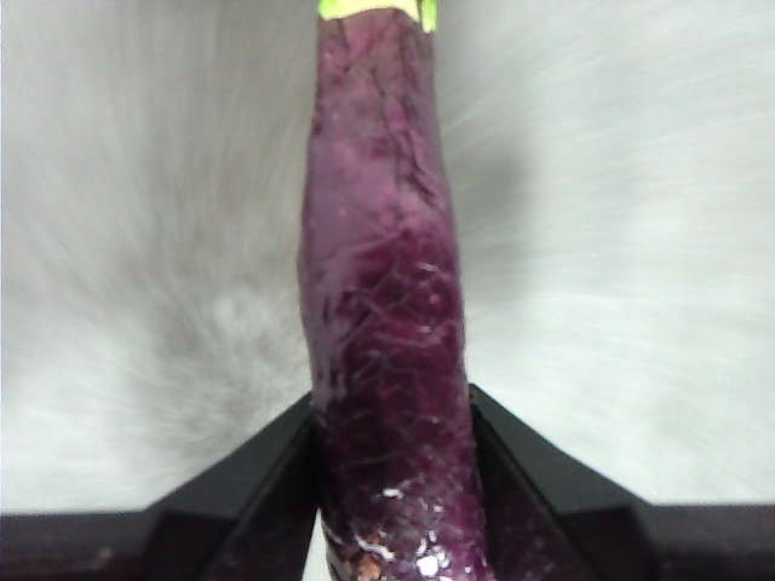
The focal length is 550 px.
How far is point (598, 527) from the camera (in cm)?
6.5
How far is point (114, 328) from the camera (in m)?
0.159
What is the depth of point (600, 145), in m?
0.184
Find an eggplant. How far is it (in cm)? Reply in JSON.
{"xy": [402, 508], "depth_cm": 9.3}
